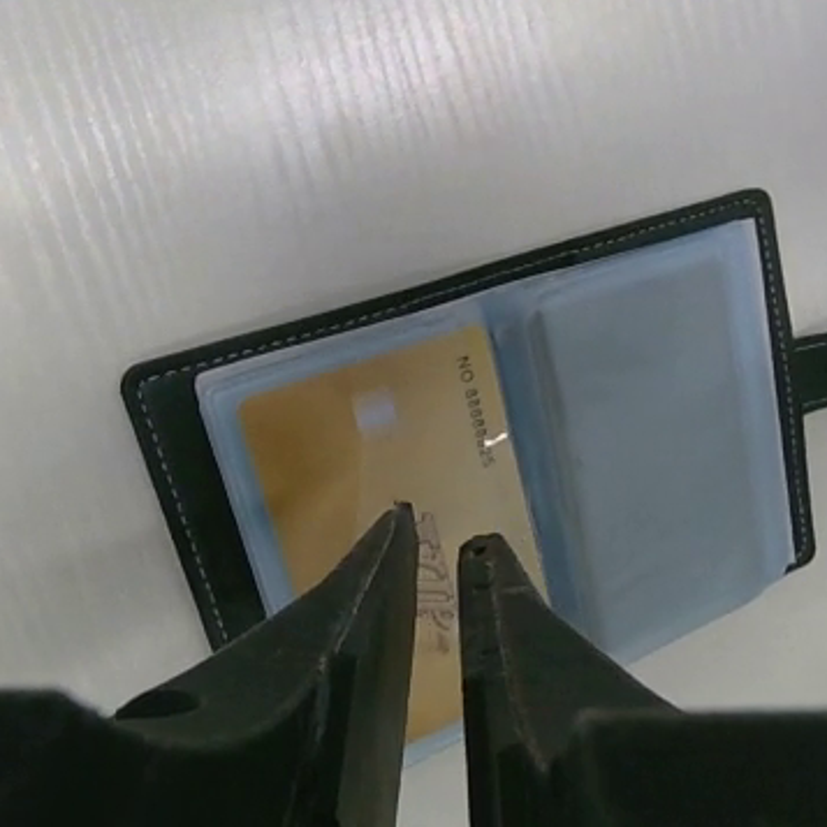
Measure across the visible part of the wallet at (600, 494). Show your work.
Physical size: about 10.2 cm
Edges: (531, 251), (646, 652)
Apparent size = sqrt((646 - 531)^2 + (652 - 251)^2) = 417 px
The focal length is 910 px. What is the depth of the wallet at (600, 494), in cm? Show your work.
Depth = focal length * physical size / apparent size = 910 * 10.2 / 417 = 22.3 cm
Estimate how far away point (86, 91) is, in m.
0.161
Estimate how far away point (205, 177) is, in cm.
17.2
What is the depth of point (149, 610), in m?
0.183
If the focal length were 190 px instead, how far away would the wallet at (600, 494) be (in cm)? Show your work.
Depth = focal length * physical size / apparent size = 190 * 10.2 / 417 = 4.6 cm
